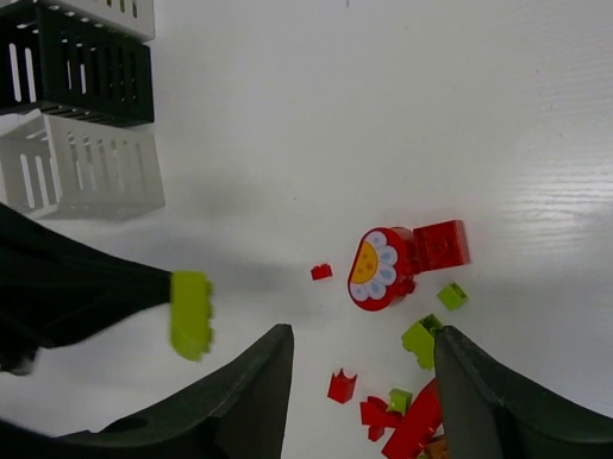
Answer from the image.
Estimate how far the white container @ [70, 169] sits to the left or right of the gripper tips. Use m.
0.248 m to the left

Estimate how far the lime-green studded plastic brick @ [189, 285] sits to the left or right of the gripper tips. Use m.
0.106 m to the left

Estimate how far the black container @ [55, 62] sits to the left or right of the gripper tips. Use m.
0.254 m to the left

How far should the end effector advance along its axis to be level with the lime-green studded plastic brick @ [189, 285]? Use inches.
3.8 in

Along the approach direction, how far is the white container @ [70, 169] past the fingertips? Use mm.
239 mm

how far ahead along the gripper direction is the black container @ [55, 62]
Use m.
0.297 m

